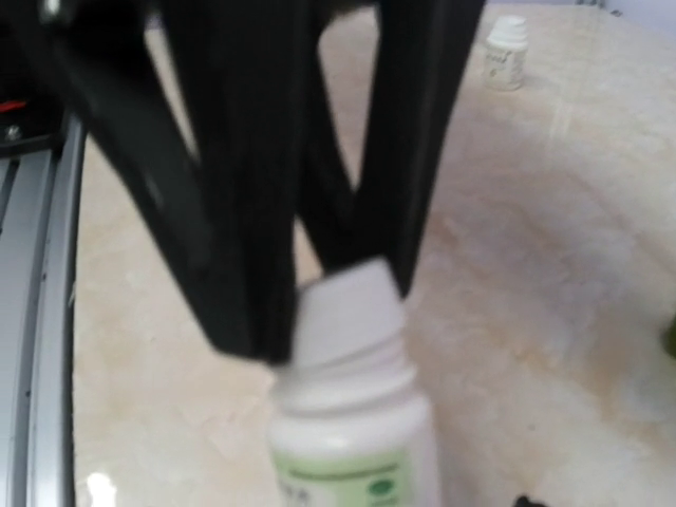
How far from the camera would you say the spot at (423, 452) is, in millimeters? 82 millimeters
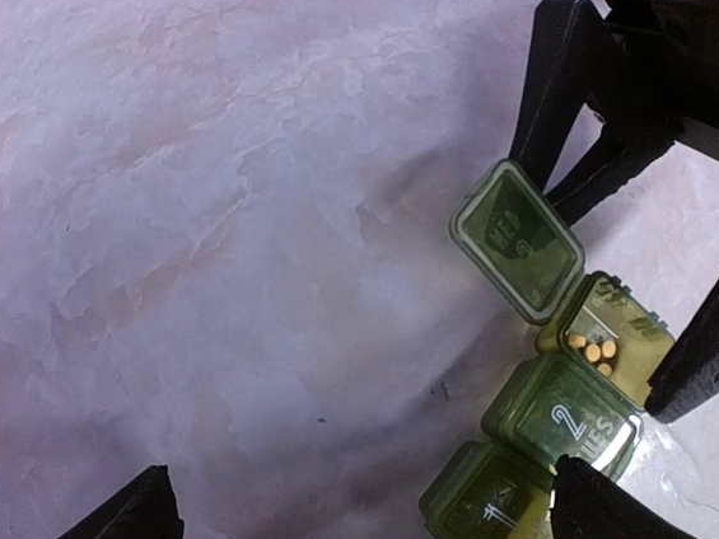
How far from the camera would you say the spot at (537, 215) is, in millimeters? 113 millimeters
